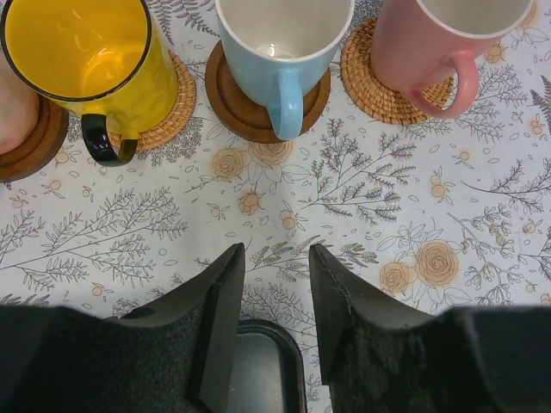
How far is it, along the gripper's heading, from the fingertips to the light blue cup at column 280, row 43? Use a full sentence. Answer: Along the gripper's pointing direction, the light blue cup at column 280, row 43 lies ahead of the fingertips by 20.9 cm.
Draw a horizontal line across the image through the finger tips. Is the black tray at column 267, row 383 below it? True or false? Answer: True.
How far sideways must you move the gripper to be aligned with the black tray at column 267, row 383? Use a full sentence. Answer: With respect to the gripper tips, the lateral displacement of the black tray at column 267, row 383 is 0.9 cm left.
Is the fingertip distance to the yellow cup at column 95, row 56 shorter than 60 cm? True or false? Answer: true
